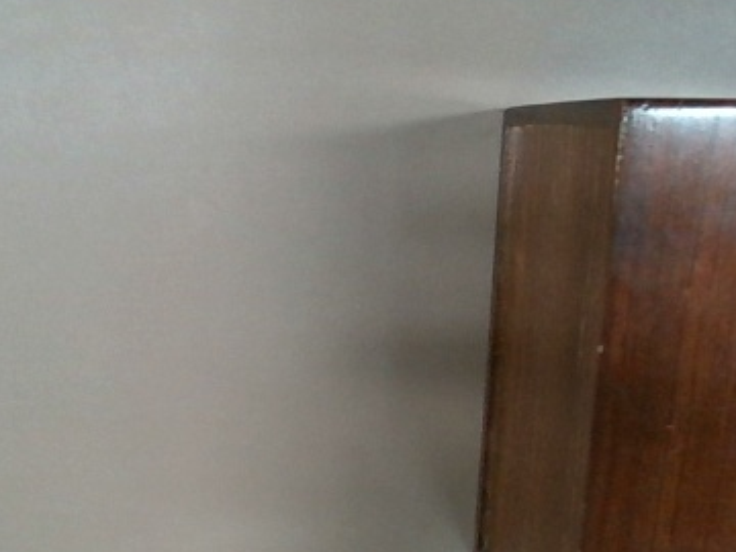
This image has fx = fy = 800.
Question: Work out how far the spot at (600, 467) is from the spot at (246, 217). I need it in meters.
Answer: Straight line: 0.30 meters.

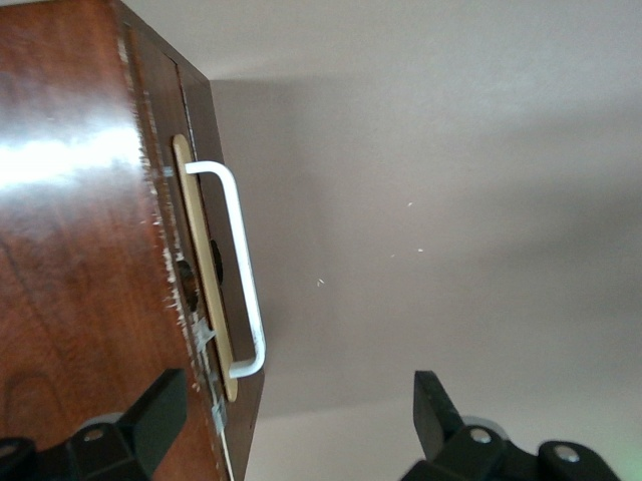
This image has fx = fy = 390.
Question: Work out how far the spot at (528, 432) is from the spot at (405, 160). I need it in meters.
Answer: Straight line: 0.39 meters.

